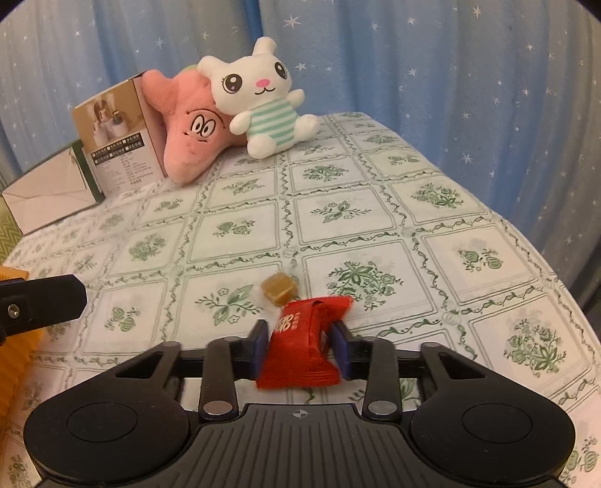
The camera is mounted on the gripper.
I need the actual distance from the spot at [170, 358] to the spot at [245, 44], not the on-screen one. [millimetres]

around 593 millimetres

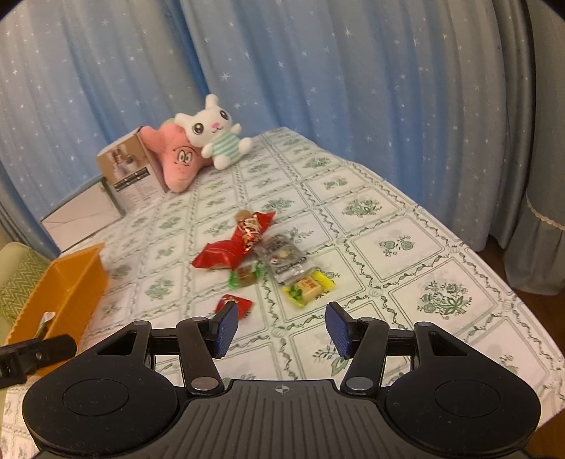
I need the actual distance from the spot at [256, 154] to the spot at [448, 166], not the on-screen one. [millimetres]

around 817 millimetres

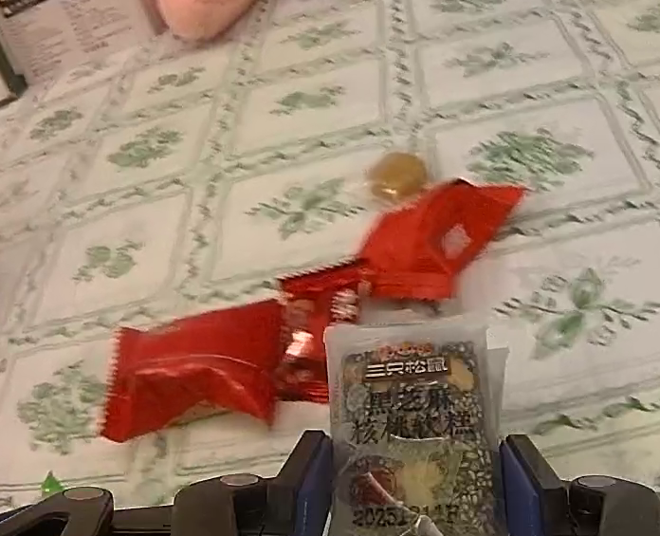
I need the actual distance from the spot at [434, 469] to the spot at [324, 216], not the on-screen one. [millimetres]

around 187 millimetres

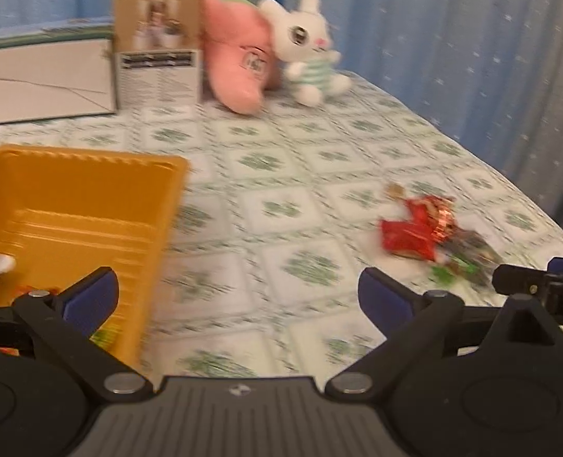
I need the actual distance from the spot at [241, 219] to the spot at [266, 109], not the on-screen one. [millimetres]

around 284 millimetres

